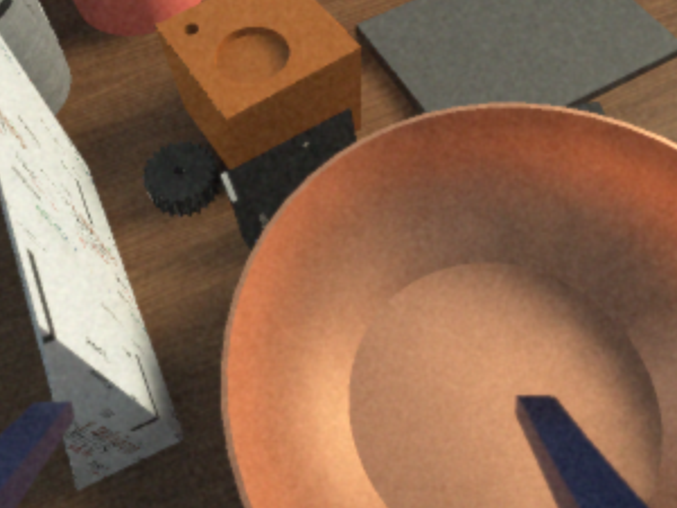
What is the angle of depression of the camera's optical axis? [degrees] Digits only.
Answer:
64
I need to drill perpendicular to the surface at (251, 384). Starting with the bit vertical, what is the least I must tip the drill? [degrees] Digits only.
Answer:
69
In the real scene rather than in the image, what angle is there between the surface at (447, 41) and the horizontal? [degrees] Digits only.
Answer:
0
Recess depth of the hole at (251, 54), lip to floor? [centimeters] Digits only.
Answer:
0.5
